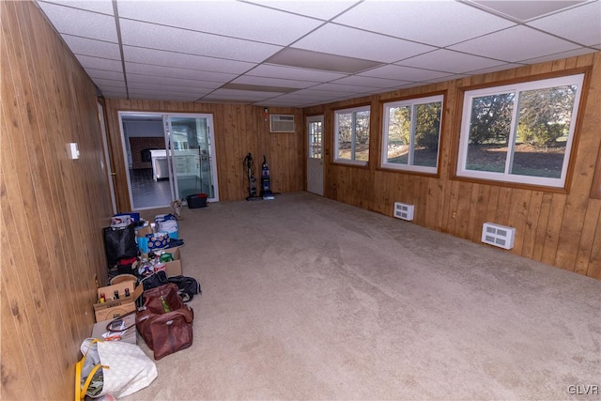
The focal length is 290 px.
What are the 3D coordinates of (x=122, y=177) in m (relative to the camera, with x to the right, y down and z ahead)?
(-3.62, -0.46, 5.84)

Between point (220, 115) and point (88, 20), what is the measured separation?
4.75 m

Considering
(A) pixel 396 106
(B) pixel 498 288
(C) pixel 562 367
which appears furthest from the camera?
(A) pixel 396 106

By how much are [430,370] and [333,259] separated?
71.8 inches

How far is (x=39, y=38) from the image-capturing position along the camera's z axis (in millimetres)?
1766

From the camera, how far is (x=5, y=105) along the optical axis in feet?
3.83

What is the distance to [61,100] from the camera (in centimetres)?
216

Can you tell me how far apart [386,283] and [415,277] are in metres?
0.37

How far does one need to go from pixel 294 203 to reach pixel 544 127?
14.9ft

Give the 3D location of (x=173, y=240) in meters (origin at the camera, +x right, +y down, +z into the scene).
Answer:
(-1.84, 0.58, 4.14)

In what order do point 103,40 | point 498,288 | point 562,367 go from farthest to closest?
point 498,288 → point 103,40 → point 562,367

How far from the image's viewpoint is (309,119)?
7.59m

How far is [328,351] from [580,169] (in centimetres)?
328

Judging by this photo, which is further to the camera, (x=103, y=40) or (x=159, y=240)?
(x=159, y=240)

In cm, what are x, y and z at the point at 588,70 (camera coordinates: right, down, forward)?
(294, -132, 292)

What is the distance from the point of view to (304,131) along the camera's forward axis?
7785 millimetres

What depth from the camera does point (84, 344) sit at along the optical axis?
6.07 feet

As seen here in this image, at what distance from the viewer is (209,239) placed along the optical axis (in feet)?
14.4

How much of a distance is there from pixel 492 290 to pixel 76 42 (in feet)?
14.4

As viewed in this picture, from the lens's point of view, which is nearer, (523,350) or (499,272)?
(523,350)

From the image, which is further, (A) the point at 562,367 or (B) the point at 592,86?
(B) the point at 592,86

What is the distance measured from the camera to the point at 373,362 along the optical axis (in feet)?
6.46

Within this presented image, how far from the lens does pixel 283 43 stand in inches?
97.0
